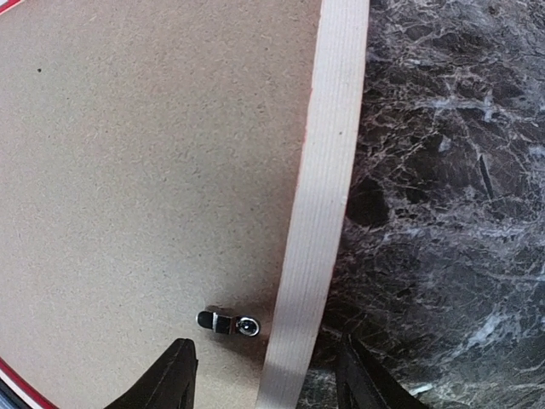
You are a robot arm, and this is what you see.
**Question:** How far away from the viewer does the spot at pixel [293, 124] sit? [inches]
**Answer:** Approx. 4 in

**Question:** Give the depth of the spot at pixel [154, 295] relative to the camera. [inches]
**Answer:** Approx. 4 in

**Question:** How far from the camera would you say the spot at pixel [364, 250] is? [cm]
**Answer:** Approx. 10 cm

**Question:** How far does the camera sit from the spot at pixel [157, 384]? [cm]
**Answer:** Approx. 6 cm

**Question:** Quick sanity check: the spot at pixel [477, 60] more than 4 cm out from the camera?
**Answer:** Yes

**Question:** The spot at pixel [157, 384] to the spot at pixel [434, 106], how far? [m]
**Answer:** Approx. 0.13 m

